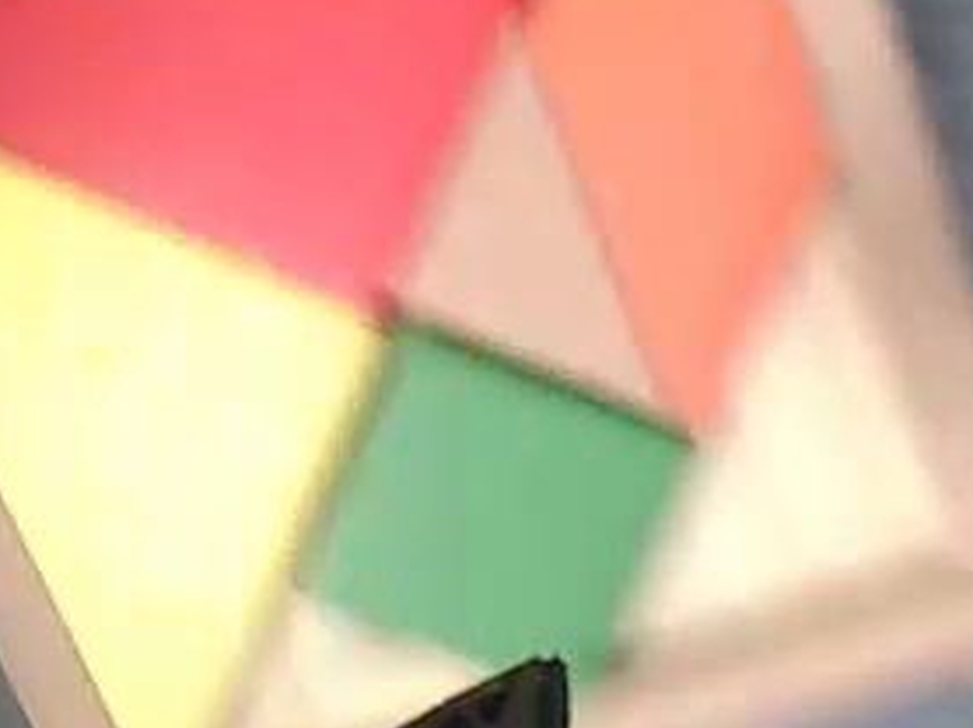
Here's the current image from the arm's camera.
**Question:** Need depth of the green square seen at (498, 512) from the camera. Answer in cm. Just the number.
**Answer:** 18.1

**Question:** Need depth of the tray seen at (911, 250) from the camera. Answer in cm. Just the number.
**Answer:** 16.9

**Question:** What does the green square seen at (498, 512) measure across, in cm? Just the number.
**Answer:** 3.6

